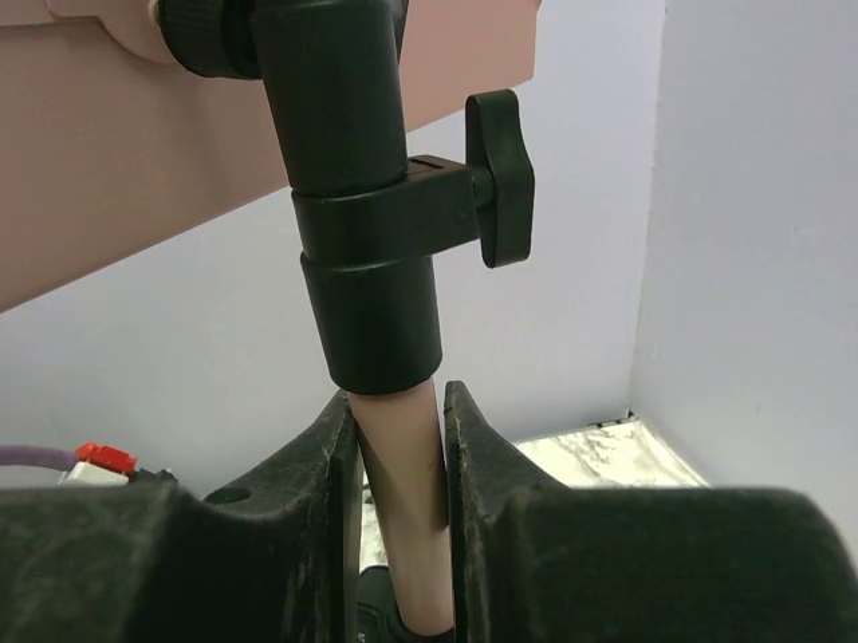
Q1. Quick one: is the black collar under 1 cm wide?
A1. no

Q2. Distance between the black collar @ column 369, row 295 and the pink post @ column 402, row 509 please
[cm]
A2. approx. 5.5 cm

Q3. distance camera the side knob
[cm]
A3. approx. 10.5 cm

